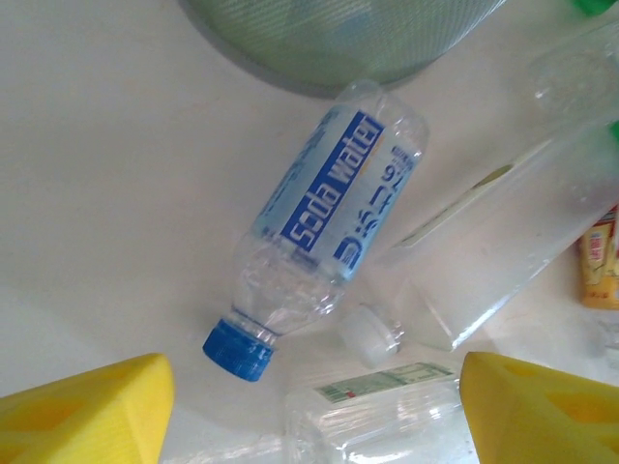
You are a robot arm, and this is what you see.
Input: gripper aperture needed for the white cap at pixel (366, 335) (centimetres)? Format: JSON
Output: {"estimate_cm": 3.0}
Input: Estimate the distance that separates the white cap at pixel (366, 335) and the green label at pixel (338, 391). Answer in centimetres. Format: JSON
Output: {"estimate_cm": 3.1}
